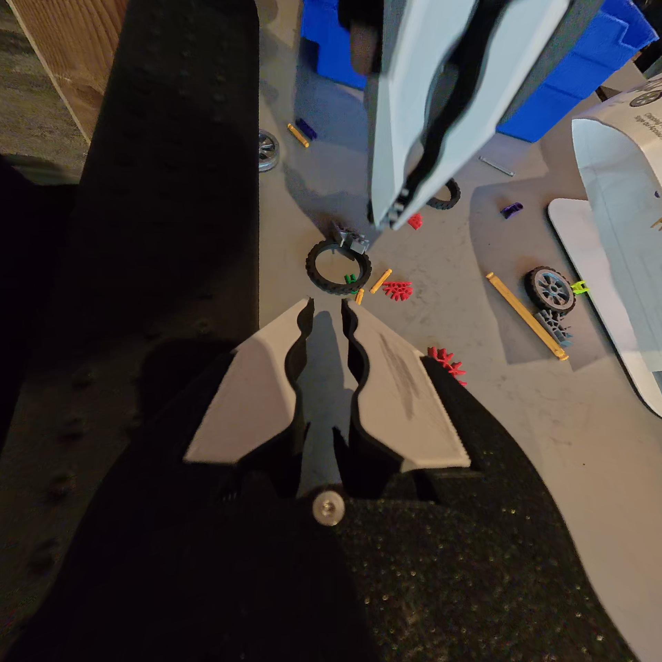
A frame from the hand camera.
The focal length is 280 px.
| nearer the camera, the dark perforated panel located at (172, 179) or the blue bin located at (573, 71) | the dark perforated panel |
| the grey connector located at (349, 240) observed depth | 19.7 centimetres |
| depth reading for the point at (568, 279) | 25.4 centimetres |
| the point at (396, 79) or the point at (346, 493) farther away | the point at (346, 493) |
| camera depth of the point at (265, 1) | 30.0 centimetres |
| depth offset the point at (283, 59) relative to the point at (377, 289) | 7.5 centimetres |
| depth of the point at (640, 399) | 22.1 centimetres |
